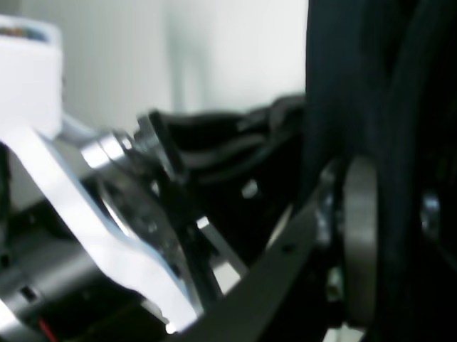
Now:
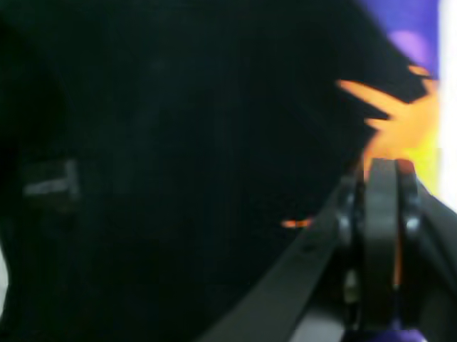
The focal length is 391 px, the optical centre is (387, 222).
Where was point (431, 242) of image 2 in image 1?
on the gripper
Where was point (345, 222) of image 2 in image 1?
on the gripper
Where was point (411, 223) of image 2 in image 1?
moved
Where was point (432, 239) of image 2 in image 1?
on the gripper
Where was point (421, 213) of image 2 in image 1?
on the gripper
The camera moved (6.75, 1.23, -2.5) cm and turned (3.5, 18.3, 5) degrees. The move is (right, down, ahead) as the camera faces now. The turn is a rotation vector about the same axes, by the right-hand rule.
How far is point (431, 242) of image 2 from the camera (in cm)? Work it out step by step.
In image 1: it moves with the camera, so can't triangulate
Depth by eye ≈ 8.8 cm
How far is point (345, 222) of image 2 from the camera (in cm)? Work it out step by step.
In image 1: it moves with the camera, so can't triangulate
Depth by eye ≈ 9.3 cm
